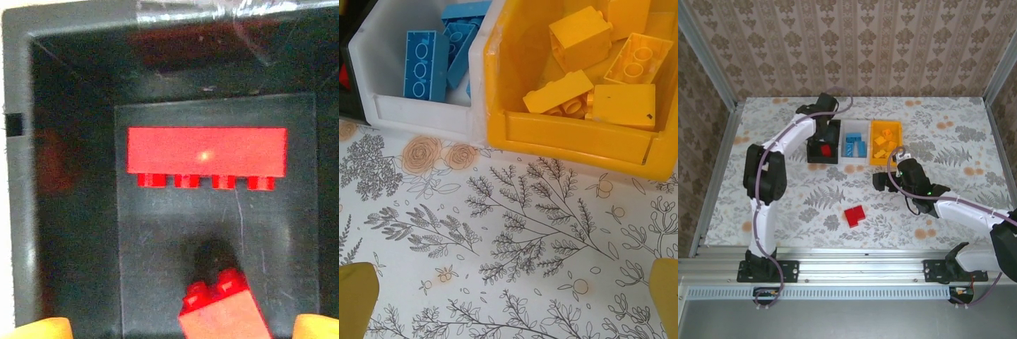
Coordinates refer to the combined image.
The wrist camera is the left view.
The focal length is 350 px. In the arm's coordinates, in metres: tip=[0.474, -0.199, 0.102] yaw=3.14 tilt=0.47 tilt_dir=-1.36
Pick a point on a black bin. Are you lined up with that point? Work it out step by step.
Black bin: pixel (76, 215)
Spot straight below the gripper: (196, 284)
Gap right in the image ≈ -0.043 m
Gap up in the image ≈ 0.032 m
Image right, in the arm's axes = (cos(yaw), sin(yaw)) = (cos(3.14), sin(3.14)) = (-1.000, 0.002)
Image up, in the arm's axes = (-sin(yaw), cos(yaw)) = (-0.002, -1.000)
Move = gap right * image right + gap up * image up = -0.043 * (-1.000, 0.002) + 0.032 * (-0.002, -1.000) = (0.043, -0.032) m
New position = tip + move = (0.474, -0.199) + (0.043, -0.032) = (0.517, -0.231) m
Distance to move = sqrt(0.043^2 + (-0.032)^2) = 0.054 m
Lined up (within 0.02 m)? 0.054 >= 0.02, so no
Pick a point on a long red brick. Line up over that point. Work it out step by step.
Long red brick: pixel (206, 153)
Spot straight below the gripper: (196, 284)
Gap right in the image ≈ 0.006 m
Gap up in the image ≈ 0.056 m
Image right, in the arm's axes = (cos(yaw), sin(yaw)) = (cos(3.14), sin(3.14)) = (-1.000, 0.002)
Image up, in the arm's axes = (-sin(yaw), cos(yaw)) = (-0.002, -1.000)
Move = gap right * image right + gap up * image up = 0.006 * (-1.000, 0.002) + 0.056 * (-0.002, -1.000) = (-0.006, -0.056) m
New position = tip + move = (0.474, -0.199) + (-0.006, -0.056) = (0.468, -0.255) m
Distance to move = sqrt((-0.006)^2 + (-0.056)^2) = 0.056 m
Lined up before the move (within 0.02 m)? 0.056 >= 0.02, so no
